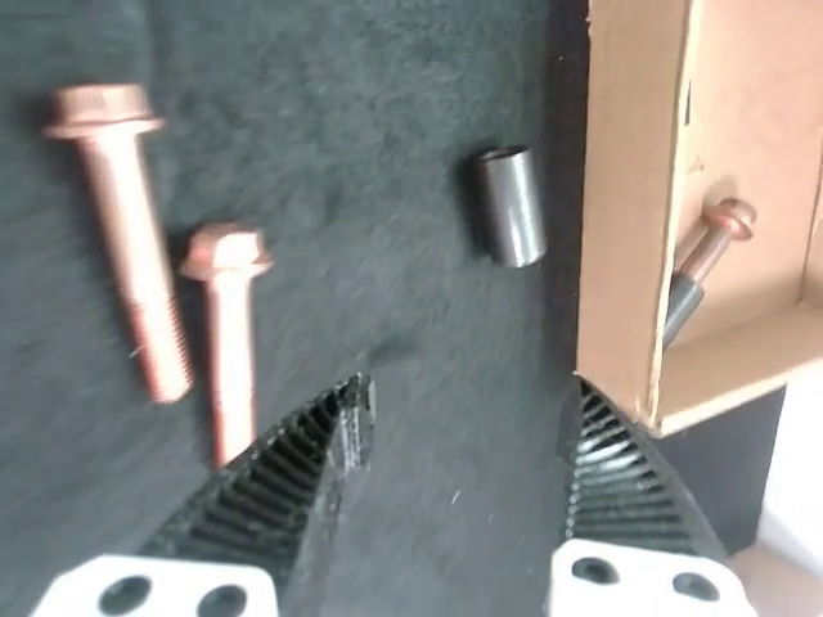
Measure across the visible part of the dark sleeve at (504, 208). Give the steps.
Actual size ≈ 2.0 cm
Opposite edges: (484, 212), (539, 203)
Size in pixels = √((539 − 484)² + (212 − 203)²) = 56 px
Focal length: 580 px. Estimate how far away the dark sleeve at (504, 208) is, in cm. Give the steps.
Depth = focal length × actual size ÷ size in pixels = 580 × 2.0 ÷ 56 = 20.7 cm
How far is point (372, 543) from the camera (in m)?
0.234
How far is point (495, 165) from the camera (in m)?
0.200
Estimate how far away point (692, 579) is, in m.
0.077
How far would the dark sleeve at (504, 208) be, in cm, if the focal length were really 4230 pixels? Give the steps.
Depth = focal length × actual size ÷ size in pixels = 4230 × 2.0 ÷ 56 = 151.1 cm
